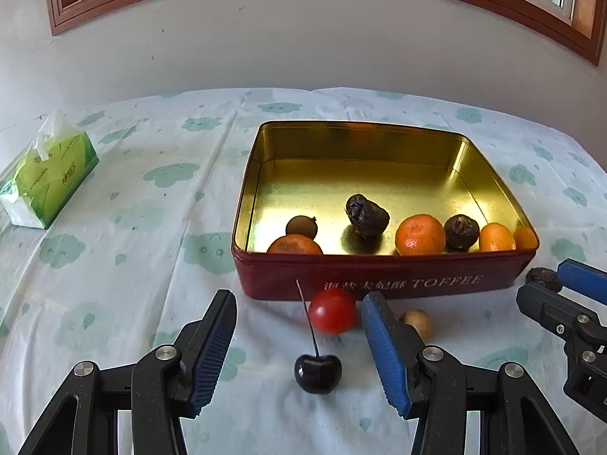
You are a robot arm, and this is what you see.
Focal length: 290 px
If a card slides sideways across the lens and the tomato at 332,309 is still visible after the green tissue pack is hidden, which side did the card come from, right or left?
1) left 2) right
Answer: 1
If the photo is cropped starting at the upper edge, would the dark wrinkled fruit at 368,219 be removed before the tomato at 332,309?
1) no 2) yes
Answer: 2
Sweeping across the picture rightward, which of the tomato at 332,309 or the green tissue pack gets touched last?
1) the green tissue pack 2) the tomato
Answer: 2
Suppose a depth sensor's output is colored so far things are bright and near things are dark. Which of the green tissue pack or the tan round fruit at 410,315 shows up darker?
1) the green tissue pack 2) the tan round fruit
Answer: 2
